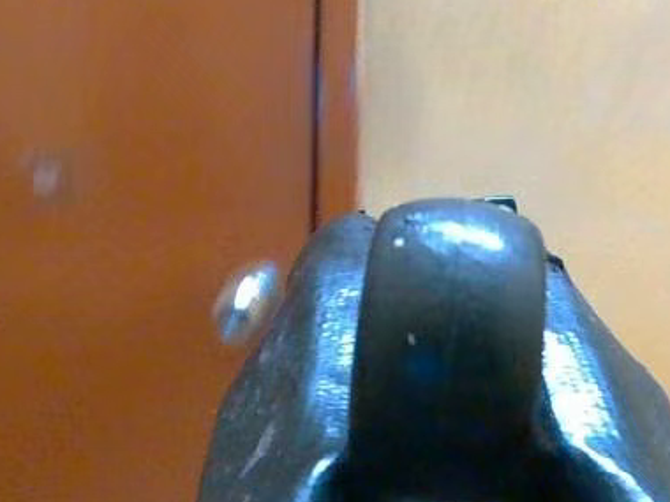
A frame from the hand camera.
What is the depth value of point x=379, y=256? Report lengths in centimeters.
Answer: 6.3 cm.
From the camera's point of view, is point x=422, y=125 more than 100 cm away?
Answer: No.
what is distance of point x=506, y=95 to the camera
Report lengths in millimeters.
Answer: 615 mm.
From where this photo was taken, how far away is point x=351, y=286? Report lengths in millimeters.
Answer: 71 mm.
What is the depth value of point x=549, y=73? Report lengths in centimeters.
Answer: 60.1 cm.
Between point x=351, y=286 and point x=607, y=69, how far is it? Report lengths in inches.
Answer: 23.0 in.
